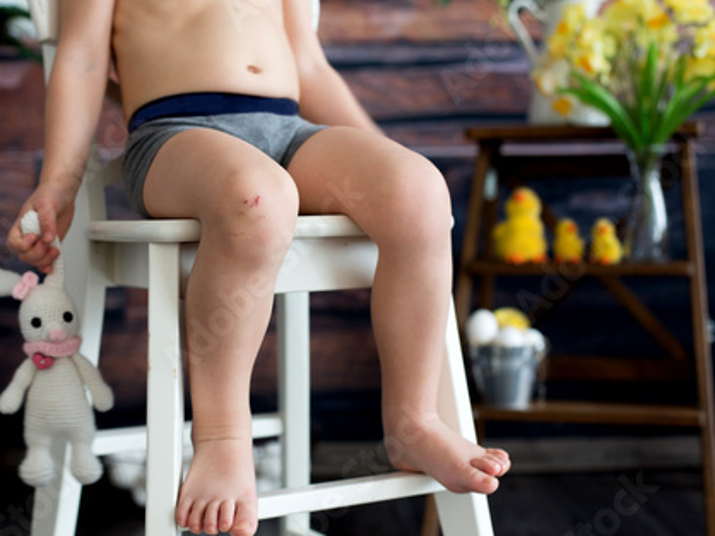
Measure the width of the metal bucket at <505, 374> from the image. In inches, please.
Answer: 4.1
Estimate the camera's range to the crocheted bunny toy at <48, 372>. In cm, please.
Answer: 140.6
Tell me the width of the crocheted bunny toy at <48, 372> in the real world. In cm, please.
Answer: 10.2
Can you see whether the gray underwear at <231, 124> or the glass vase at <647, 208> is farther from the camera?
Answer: glass vase
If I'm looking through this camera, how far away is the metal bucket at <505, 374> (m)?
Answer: 1.890
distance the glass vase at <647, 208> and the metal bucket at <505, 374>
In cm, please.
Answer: 30.3
